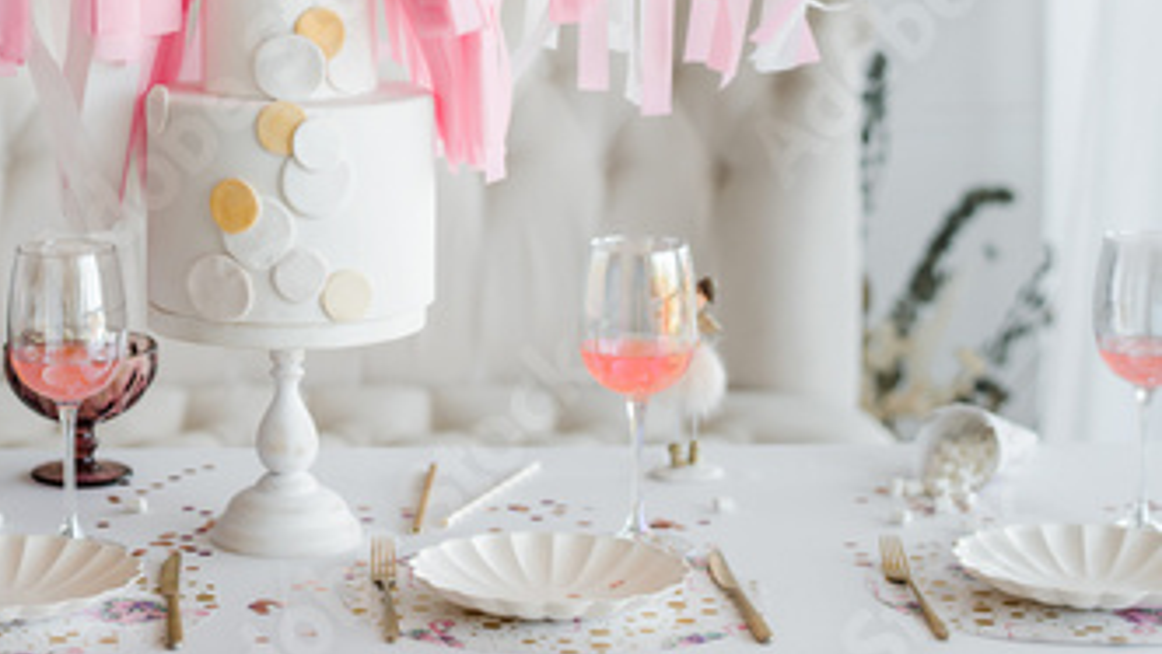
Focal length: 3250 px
Please tell me the depth of the fan-shaped white plate at <1, 575> as seen from the camera. Round it. Tell me briefly.
Roughly 7 feet from the viewpoint.
